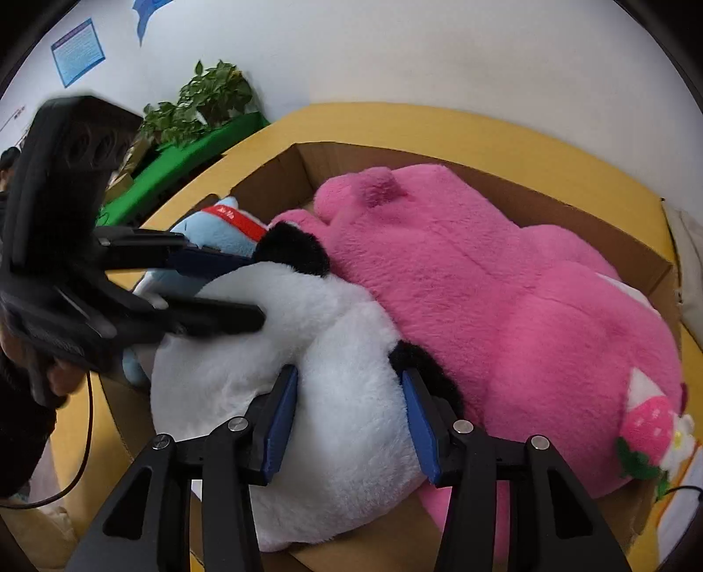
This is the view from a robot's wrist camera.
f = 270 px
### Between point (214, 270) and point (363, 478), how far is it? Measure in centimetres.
approx 14.6 centimetres

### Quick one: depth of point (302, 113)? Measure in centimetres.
About 69.7 centimetres.

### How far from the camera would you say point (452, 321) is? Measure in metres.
0.115 metres.

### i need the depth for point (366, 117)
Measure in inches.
Its depth is about 21.8 inches.

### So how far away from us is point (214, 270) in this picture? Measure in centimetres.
15.9 centimetres from the camera.

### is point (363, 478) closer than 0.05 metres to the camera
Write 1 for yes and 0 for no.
0

